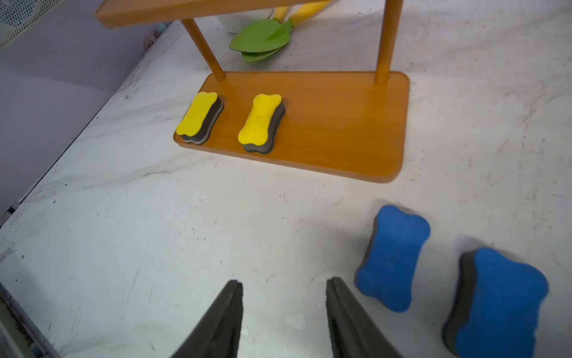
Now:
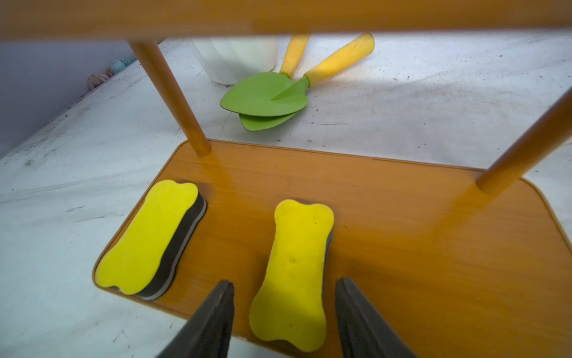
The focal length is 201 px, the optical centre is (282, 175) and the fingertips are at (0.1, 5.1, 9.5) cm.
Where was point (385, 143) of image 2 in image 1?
[334, 63]
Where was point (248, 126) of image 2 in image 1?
[247, 59]
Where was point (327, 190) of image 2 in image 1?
[288, 92]
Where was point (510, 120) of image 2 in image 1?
[429, 37]
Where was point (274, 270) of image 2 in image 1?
[249, 121]
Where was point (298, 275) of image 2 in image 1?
[259, 122]
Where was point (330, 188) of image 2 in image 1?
[290, 91]
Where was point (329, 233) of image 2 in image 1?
[278, 106]
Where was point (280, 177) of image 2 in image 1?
[264, 89]
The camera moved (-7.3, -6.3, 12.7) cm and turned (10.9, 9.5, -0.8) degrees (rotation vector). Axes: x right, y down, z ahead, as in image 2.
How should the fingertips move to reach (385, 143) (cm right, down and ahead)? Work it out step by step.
Same point in image 1: (334, 63)
Lens distortion: small
Corrected for the turn = (334, 63) rotated by (-10.9, -9.5, 0.8) degrees = (298, 112)
Disparity in x = 298 - 385 = -87 px
Pixels from centre = 298 - 282 = 16 px
Depth = (focal length * move right - pixels from centre * move ahead) / disparity = (201 * (-7.3) - 16 * 12.7) / (-87) = (-1467.3 - 203.2) / (-87) = -1670.5 / (-87) = 19.2 cm
Right of the camera: about 9.9 cm
Down from the camera: about -2.8 cm
Offset = (right, down, depth) - fingertips = (9.9, -2.8, 19.2) - (0.1, 5.1, 9.5) = (9.8, -7.9, 9.7) cm
Between the fingers? no
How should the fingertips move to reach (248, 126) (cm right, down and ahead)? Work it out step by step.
Same point in image 1: (247, 59)
Lens distortion: small
Corrected for the turn = (247, 59) rotated by (-10.9, -9.5, 0.8) degrees = (217, 101)
Disparity in x = 217 - 248 = -31 px
Pixels from centre = 217 - 282 = -65 px
Depth = (focal length * move right - pixels from centre * move ahead) / disparity = (201 * (-7.3) - (-65) * 12.7) / (-31) = (-1467.3 - (-825.5)) / (-31) = -641.8 / (-31) = 20.7 cm
Right of the camera: about -3.5 cm
Down from the camera: about -4.7 cm
Offset = (right, down, depth) - fingertips = (-3.5, -4.7, 20.7) - (0.1, 5.1, 9.5) = (-3.6, -9.8, 11.2) cm
Between the fingers? no
